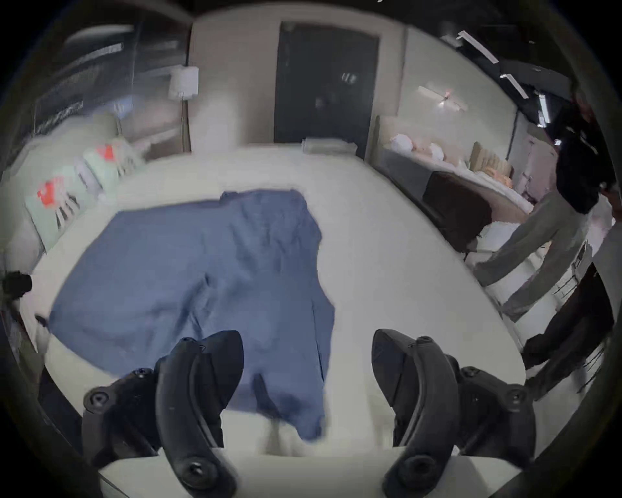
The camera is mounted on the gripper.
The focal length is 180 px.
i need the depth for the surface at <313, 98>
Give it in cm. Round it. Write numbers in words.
two hundred eight centimetres
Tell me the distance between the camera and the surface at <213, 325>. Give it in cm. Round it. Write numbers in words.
twenty centimetres
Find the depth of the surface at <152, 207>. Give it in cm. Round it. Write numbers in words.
forty-two centimetres
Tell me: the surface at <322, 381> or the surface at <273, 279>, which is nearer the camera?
the surface at <322, 381>
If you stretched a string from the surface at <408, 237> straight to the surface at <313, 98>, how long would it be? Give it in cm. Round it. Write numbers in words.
two hundred seventy-five centimetres
